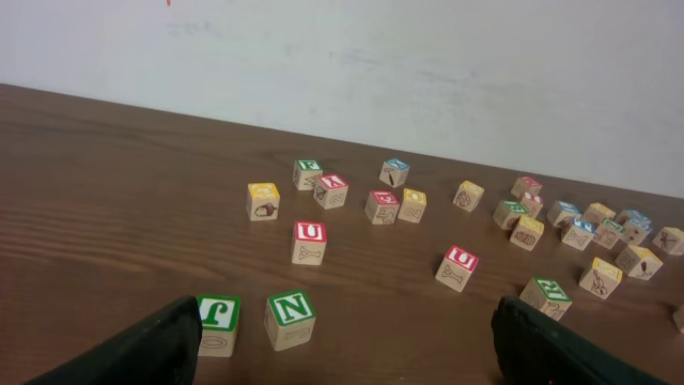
> From the camera's view, which of left or right makes the statement 'the block located at <291, 314> lies to the ___ of the cube located at <460, 262>' untrue?
[a] right [b] left
a
> Looking at this photo, which side of the cube located at <460, 262> holds the block located at <291, 314>, left or right?
[a] left [b] right
a
